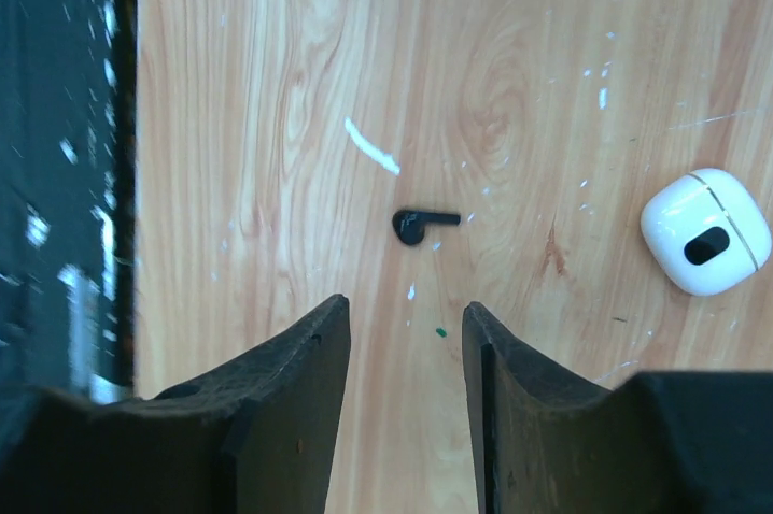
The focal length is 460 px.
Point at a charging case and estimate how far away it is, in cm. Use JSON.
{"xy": [704, 226], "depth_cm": 19.3}
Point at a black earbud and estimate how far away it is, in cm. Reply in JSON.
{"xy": [409, 218], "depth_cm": 21.7}
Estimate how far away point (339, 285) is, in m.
0.227
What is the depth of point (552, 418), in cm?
4.4
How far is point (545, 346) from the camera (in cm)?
23.0
